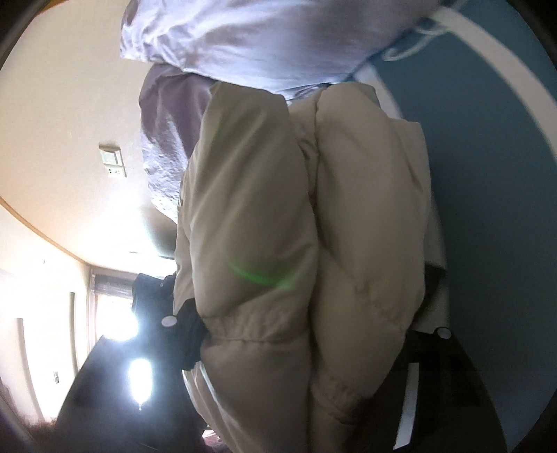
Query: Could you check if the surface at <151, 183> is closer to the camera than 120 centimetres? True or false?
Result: True.
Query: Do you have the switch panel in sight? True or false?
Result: True.
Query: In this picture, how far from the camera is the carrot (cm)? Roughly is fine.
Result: Not in this picture.
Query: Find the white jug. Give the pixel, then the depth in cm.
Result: Not in frame.
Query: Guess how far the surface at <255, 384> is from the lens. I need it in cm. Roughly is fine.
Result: 6
